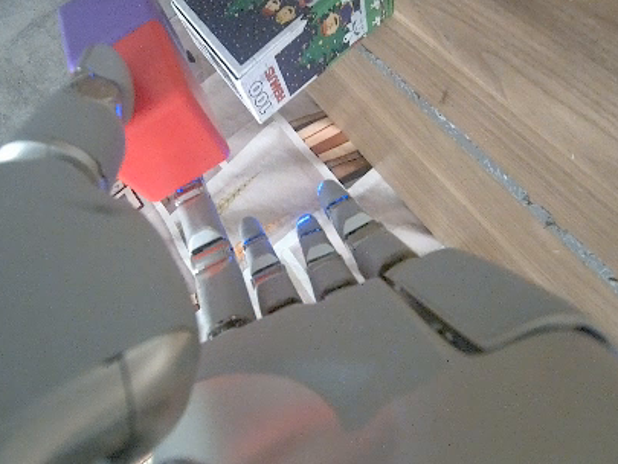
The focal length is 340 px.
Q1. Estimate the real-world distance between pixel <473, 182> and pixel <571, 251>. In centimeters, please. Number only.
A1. 10.3

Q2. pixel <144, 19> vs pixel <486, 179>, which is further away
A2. pixel <486, 179>

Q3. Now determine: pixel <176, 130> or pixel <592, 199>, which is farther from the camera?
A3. pixel <592, 199>

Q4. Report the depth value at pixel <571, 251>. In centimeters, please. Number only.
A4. 32.0

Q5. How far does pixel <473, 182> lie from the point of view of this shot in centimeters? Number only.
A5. 38.3

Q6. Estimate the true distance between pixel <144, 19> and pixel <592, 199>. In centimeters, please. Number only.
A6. 30.2

